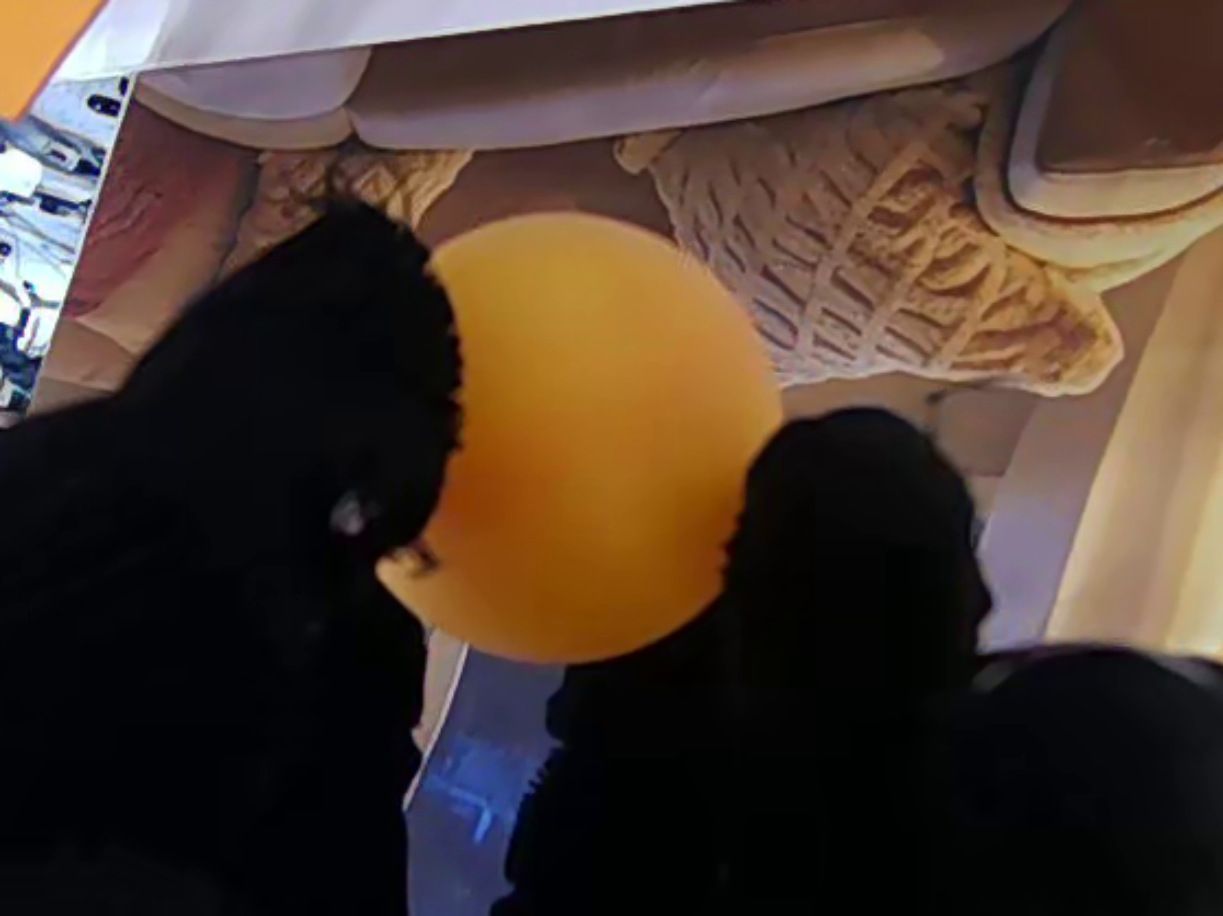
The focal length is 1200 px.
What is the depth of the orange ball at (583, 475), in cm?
11.4
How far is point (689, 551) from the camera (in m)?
0.11
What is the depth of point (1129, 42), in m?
0.52
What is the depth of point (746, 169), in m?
0.63
